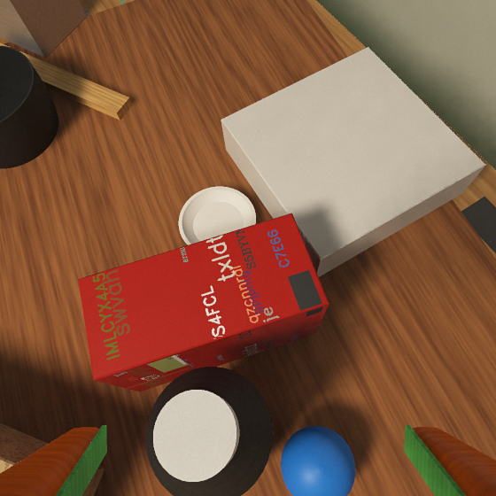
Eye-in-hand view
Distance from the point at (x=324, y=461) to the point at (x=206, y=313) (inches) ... 3.8 inches
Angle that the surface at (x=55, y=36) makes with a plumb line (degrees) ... 0 deg
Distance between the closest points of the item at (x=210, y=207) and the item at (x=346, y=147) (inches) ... 0.4 inches
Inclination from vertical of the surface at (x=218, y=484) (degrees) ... 33 deg
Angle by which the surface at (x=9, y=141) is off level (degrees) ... 87 deg
